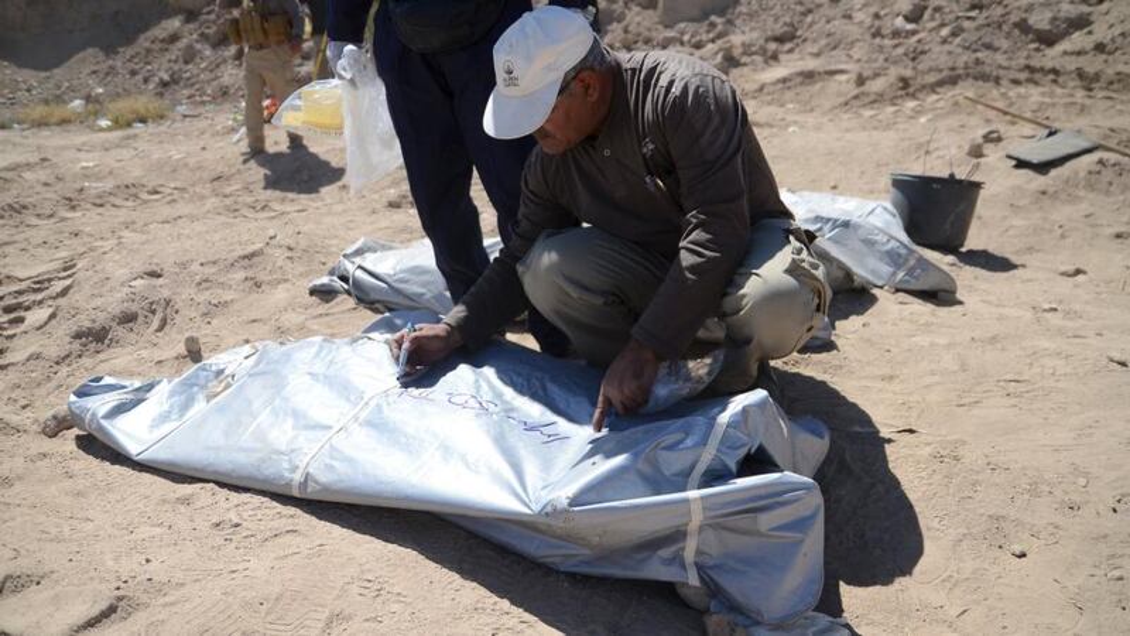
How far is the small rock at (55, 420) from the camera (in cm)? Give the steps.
Opposite edges: (40, 431), (71, 415)
True size ~ 10.0 cm
Apparent size = sqrt((71 - 40)**2 + (431 - 415)**2) = 35 px
Focal length ~ 910 px
Depth = focal length * true size / apparent size = 910 * 10.0 / 35 = 260.0 cm
